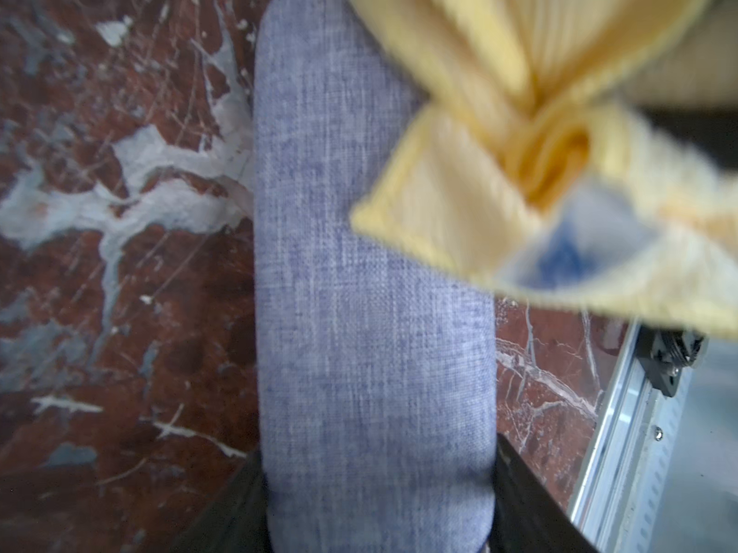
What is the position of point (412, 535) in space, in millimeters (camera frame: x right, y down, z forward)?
(10, 55, 71)

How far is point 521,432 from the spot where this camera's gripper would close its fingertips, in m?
0.107

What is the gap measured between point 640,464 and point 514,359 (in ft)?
0.606

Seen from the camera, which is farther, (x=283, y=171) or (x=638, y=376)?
(x=638, y=376)

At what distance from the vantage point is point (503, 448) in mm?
83

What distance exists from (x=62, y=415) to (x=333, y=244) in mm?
75

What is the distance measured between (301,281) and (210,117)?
0.057 metres

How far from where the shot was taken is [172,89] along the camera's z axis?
87 millimetres

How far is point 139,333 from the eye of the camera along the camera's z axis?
8.5cm

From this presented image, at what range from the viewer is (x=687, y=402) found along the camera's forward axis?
0.281 meters

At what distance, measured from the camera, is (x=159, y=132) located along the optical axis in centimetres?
8.6

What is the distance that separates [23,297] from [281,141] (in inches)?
2.64

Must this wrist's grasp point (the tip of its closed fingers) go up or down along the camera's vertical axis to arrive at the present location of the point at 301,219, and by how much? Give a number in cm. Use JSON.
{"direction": "up", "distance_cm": 6.2}

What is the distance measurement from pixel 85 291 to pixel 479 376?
0.322ft

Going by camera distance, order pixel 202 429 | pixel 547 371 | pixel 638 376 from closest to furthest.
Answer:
pixel 202 429 < pixel 547 371 < pixel 638 376

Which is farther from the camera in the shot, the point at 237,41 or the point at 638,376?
the point at 638,376

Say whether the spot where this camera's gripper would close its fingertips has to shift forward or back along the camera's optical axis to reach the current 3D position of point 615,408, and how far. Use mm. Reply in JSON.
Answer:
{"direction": "forward", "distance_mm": 120}

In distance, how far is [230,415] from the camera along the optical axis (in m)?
0.095

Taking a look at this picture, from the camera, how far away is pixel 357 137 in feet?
0.224

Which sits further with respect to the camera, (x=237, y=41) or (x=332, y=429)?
(x=237, y=41)

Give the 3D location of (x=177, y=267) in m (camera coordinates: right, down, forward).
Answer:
(-0.052, -0.002, 0.088)

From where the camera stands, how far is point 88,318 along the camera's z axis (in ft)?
0.262

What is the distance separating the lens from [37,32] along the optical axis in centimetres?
7.5

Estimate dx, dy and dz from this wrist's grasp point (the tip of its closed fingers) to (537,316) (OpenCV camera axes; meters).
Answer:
(0.089, -0.029, 0.074)

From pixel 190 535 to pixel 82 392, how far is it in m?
0.042

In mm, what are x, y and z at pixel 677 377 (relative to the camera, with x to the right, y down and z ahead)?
(255, 78, 242)

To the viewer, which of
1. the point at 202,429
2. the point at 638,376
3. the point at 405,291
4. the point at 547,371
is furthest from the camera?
the point at 638,376
